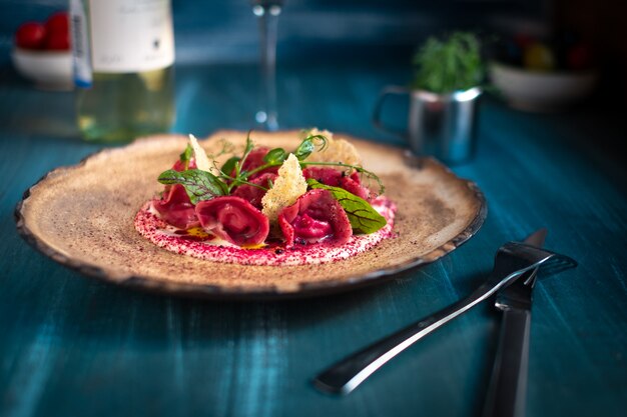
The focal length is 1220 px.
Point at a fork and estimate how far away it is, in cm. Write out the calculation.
Pixel: (414, 332)
Edges: (318, 388), (552, 252)
Span in pixels = √((552 − 318)² + (388 − 252)²) = 271 px
True span ≈ 14.6 cm
Depth = focal length × true span / span in pixels = 1220 × 14.6 / 271 = 65.7 cm
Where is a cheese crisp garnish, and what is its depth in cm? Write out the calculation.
Pixel: (284, 188)
Edges: (268, 218), (297, 159)
Span in pixels = √((297 − 268)² + (218 − 159)²) = 66 px
True span ≈ 4.0 cm
Depth = focal length × true span / span in pixels = 1220 × 4.0 / 66 = 73.9 cm
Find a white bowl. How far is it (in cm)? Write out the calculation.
Pixel: (542, 87)
Edges: (492, 82), (592, 90)
Span in pixels = √((592 − 492)² + (90 − 82)²) = 100 px
True span ≈ 9.5 cm
Depth = focal length × true span / span in pixels = 1220 × 9.5 / 100 = 115.9 cm
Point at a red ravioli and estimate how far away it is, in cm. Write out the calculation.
Pixel: (315, 220)
Edges: (278, 219), (350, 222)
Span in pixels = √((350 − 278)² + (222 − 219)²) = 72 px
True span ≈ 4.3 cm
Depth = focal length × true span / span in pixels = 1220 × 4.3 / 72 = 72.9 cm
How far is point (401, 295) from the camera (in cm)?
71.9
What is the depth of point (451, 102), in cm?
99.0
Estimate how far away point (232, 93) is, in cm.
125.5
